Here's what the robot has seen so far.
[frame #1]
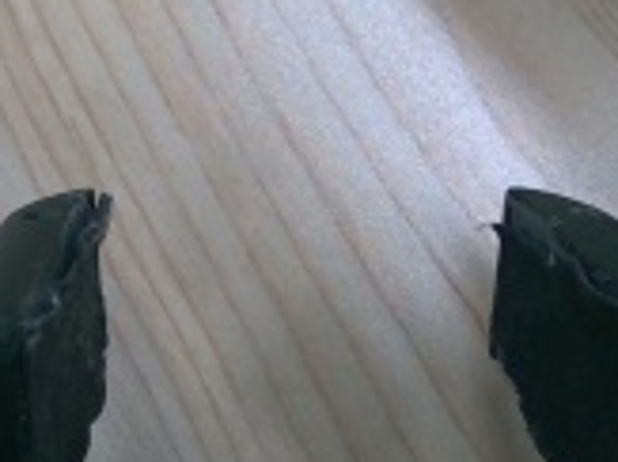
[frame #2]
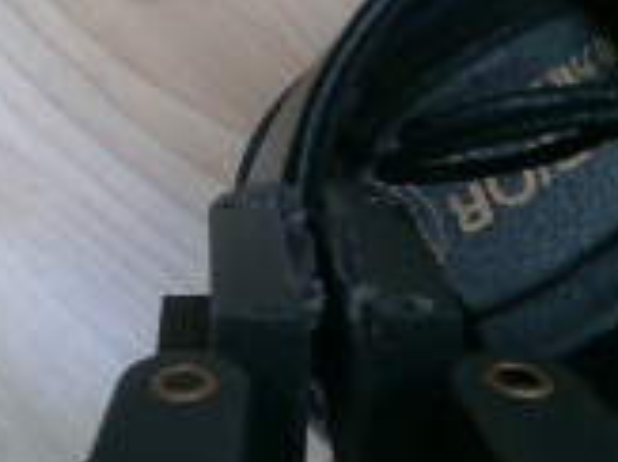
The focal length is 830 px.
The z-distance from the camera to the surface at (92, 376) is two hundred twenty-two millimetres.
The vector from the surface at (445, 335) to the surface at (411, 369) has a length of five millimetres.
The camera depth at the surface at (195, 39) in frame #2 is one hundred ninety-nine millimetres.
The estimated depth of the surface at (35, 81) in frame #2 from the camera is two hundred six millimetres.
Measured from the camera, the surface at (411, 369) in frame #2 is eighty-one millimetres away.
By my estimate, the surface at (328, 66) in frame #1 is one hundred twenty-nine millimetres from the camera.
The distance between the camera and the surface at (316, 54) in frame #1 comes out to one hundred twenty-nine millimetres.
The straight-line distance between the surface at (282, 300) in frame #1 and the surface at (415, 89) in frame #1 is thirty-eight millimetres.
